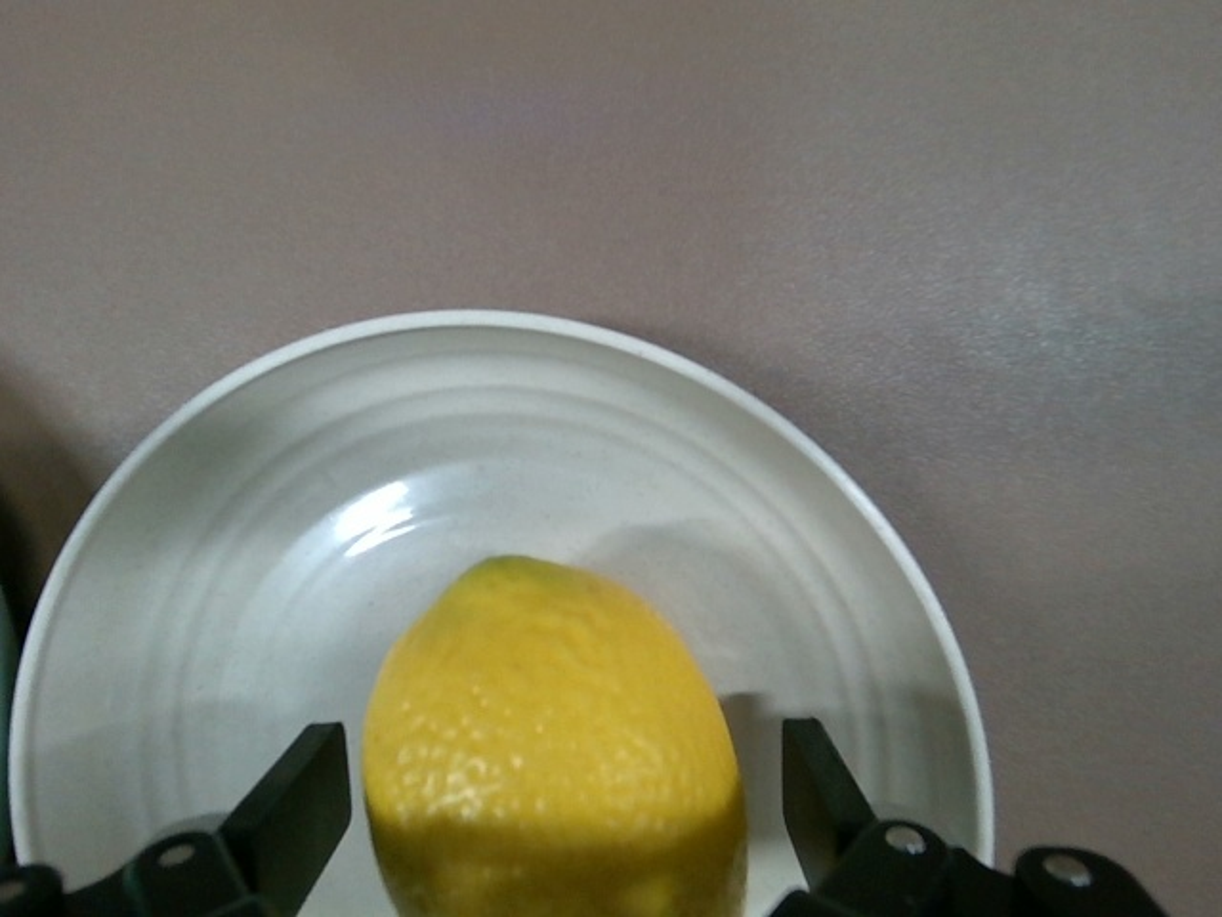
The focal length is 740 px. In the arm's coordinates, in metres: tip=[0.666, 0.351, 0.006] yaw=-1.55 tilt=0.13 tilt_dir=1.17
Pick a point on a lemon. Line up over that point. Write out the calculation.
Lemon: pixel (548, 765)
Going straight down, the gripper lands at: (567, 730)
Error right in the picture ≈ 0.008 m (as if seen from straight overhead; perspective puts the point's pixel left of the landing spot)
Error up in the picture ≈ 0.021 m (as if seen from straight overhead; perspective puts the point's pixel below the landing spot)
Picture right, in the arm's axes = (cos(yaw), sin(yaw)) = (cos(-1.55), sin(-1.55)) = (0.021, -1.000)
Picture up, in the arm's axes = (-sin(yaw), cos(yaw)) = (1.000, 0.021)
Move = error right × picture right + error up × picture up = 0.008 × (0.021, -1.000) + 0.021 × (1.000, 0.021) = (0.021, -0.008) m
Goal = tip + move = (0.666, 0.351) + (0.021, -0.008) = (0.687, 0.343) m
Distance to move = √(0.021² + (-0.008)²) = 0.022 m
Lined up before the move (within 0.02 m)? 0.022 ≥ 0.02, so no
